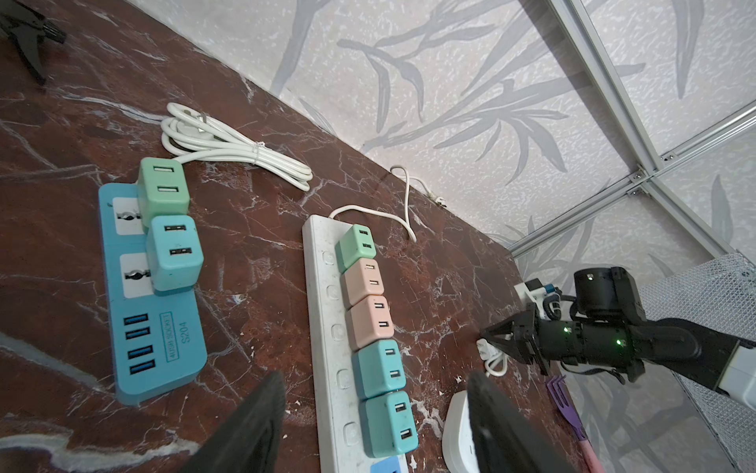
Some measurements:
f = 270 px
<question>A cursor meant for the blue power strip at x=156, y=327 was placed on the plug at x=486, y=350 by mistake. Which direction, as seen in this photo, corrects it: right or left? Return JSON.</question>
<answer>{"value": "left"}</answer>
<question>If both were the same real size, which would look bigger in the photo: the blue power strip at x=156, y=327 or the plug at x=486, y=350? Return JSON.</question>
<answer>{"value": "the blue power strip"}</answer>
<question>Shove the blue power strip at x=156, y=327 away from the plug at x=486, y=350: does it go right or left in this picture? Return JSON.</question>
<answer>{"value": "left"}</answer>
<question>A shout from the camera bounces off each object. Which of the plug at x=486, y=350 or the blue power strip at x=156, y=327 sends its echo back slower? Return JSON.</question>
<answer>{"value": "the plug"}</answer>
